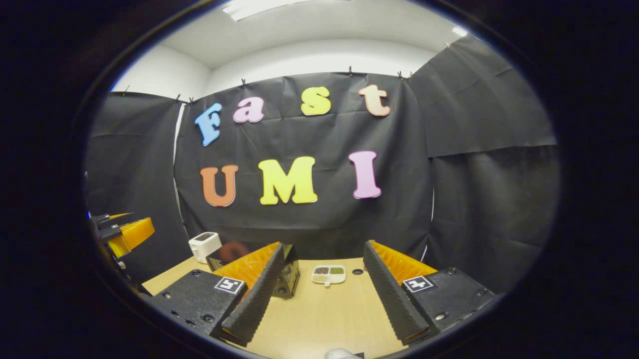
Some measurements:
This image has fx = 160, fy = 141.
Please compute the straight-line distance between the oven at <290, 271> and the spot at pixel <239, 202>. Answer: Approximately 0.564 metres.
How far is the spot at pixel <310, 181> located from the spot at pixel <221, 145>? Answer: Approximately 0.655 metres.
how far is it the spot at pixel <235, 177> to the spot at pixel <257, 98> Answer: Approximately 0.643 metres.
How far do you reckon the spot at pixel <333, 76> is from the spot at pixel <433, 253>? Answer: Approximately 1.432 metres.
Camera-to-spot at pixel <239, 202> range? Answer: Approximately 0.848 metres.
Find the distance between the spot at pixel <235, 177> and the camera. Answer: Approximately 0.857 metres.
Estimate how far from the lens the oven at <290, 271> is. Answer: Approximately 0.503 metres.
